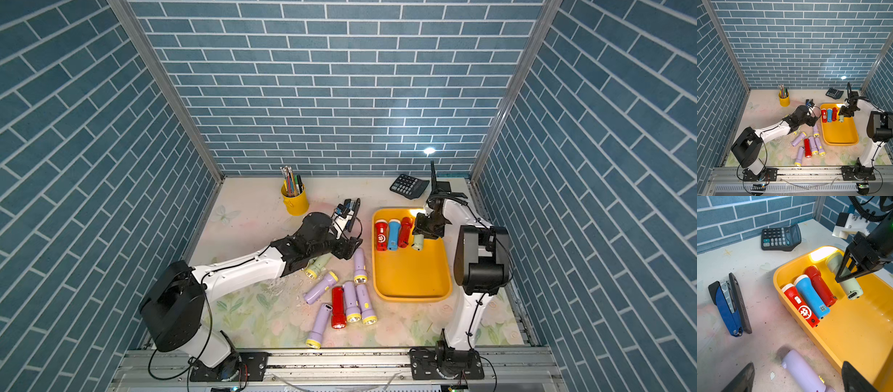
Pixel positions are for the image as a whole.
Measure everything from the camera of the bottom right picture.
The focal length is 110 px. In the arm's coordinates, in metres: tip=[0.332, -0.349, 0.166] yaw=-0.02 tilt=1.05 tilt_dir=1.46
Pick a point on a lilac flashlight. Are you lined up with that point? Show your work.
Lilac flashlight: at (802, 371)
Spot straight below the gripper: (785, 371)
Offset right in the picture ≈ 0.027 m
Offset up in the picture ≈ 0.000 m
Picture right, in the arm's axes = (cos(yaw), sin(yaw)) = (cos(-0.02), sin(-0.02)) = (1.000, -0.020)
Picture up, in the arm's axes = (-sin(yaw), cos(yaw)) = (0.020, 1.000)
Move = offset right * picture right + offset up * picture up = 0.027 * (1.000, -0.020) + 0.000 * (0.020, 1.000) = (0.027, -0.001) m
Target = tip + move = (0.332, -0.349) + (0.027, -0.001) = (0.359, -0.350) m
Length of the move = sqrt(0.027^2 + (-0.001)^2) = 0.027 m
Lined up (within 0.02 m)? 0.027 >= 0.02, so no
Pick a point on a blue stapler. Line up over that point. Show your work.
Blue stapler: at (730, 303)
Spot straight below the gripper: (785, 371)
Offset right in the picture ≈ -0.135 m
Offset up in the picture ≈ 0.122 m
Picture right, in the arm's axes = (cos(yaw), sin(yaw)) = (cos(-0.02), sin(-0.02)) = (1.000, -0.020)
Picture up, in the arm's axes = (-sin(yaw), cos(yaw)) = (0.020, 1.000)
Move = offset right * picture right + offset up * picture up = -0.135 * (1.000, -0.020) + 0.122 * (0.020, 1.000) = (-0.133, 0.125) m
Target = tip + move = (0.332, -0.349) + (-0.133, 0.125) = (0.199, -0.224) m
Length of the move = sqrt((-0.133)^2 + 0.125^2) = 0.183 m
Already lined up (within 0.02 m)? 0.183 >= 0.02, so no
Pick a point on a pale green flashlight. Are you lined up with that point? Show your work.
Pale green flashlight: at (848, 284)
Spot straight below the gripper: (785, 371)
Offset right in the picture ≈ 0.143 m
Offset up in the picture ≈ 0.174 m
Picture right, in the arm's axes = (cos(yaw), sin(yaw)) = (cos(-0.02), sin(-0.02)) = (1.000, -0.020)
Picture up, in the arm's axes = (-sin(yaw), cos(yaw)) = (0.020, 1.000)
Move = offset right * picture right + offset up * picture up = 0.143 * (1.000, -0.020) + 0.174 * (0.020, 1.000) = (0.146, 0.171) m
Target = tip + move = (0.332, -0.349) + (0.146, 0.171) = (0.478, -0.178) m
Length of the move = sqrt(0.146^2 + 0.171^2) = 0.225 m
Lined up (within 0.02 m)? 0.225 >= 0.02, so no
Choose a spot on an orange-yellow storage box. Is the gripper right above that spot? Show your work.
Orange-yellow storage box: at (865, 332)
Spot straight below the gripper: (785, 371)
Offset right in the picture ≈ 0.203 m
Offset up in the picture ≈ 0.084 m
Picture right, in the arm's axes = (cos(yaw), sin(yaw)) = (cos(-0.02), sin(-0.02)) = (1.000, -0.020)
Picture up, in the arm's axes = (-sin(yaw), cos(yaw)) = (0.020, 1.000)
Move = offset right * picture right + offset up * picture up = 0.203 * (1.000, -0.020) + 0.084 * (0.020, 1.000) = (0.205, 0.080) m
Target = tip + move = (0.332, -0.349) + (0.205, 0.080) = (0.537, -0.269) m
Length of the move = sqrt(0.205^2 + 0.080^2) = 0.220 m
Lined up (within 0.02 m)? 0.220 >= 0.02, so no
